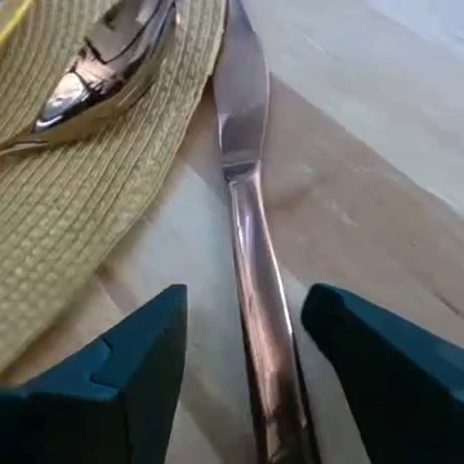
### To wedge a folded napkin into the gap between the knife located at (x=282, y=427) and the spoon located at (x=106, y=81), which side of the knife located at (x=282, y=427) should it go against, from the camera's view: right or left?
left

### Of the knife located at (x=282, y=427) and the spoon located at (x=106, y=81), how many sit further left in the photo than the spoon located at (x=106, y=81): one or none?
none

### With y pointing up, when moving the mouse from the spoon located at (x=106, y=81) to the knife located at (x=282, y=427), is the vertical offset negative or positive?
negative

